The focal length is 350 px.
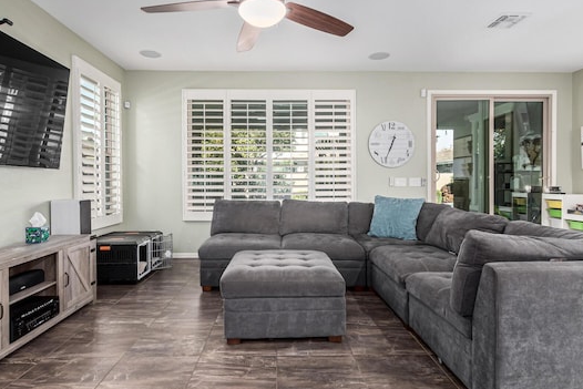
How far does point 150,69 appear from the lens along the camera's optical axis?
15.8 feet

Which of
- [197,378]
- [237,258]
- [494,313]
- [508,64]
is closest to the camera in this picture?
[494,313]

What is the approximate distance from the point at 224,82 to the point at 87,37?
1.79 m

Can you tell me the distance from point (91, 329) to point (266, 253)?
4.97 feet

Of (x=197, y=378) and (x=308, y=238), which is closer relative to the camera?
(x=197, y=378)

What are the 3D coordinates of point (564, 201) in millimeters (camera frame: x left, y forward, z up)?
(-3640, 4799, -81)

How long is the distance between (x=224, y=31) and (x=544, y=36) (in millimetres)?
3469

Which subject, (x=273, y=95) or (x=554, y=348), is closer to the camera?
(x=554, y=348)

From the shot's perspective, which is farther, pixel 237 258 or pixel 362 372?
pixel 237 258

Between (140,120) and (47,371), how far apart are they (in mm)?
3579

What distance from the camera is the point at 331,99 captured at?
16.4ft

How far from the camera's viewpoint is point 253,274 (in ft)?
8.22

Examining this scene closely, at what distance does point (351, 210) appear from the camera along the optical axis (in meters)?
4.42

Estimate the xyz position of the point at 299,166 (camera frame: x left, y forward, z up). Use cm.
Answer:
(-11, 502, 40)

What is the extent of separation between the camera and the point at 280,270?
8.38 ft

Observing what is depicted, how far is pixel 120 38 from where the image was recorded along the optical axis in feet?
12.2

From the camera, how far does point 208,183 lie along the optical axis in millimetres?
4961

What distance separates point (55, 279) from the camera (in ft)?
9.03

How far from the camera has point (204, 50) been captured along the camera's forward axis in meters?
4.11

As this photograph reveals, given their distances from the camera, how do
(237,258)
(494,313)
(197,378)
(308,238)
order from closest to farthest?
(494,313), (197,378), (237,258), (308,238)

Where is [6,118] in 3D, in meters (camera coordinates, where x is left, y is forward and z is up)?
(2.11, 2.48, 0.57)

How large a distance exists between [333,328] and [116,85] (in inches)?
162

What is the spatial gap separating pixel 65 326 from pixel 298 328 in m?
1.88
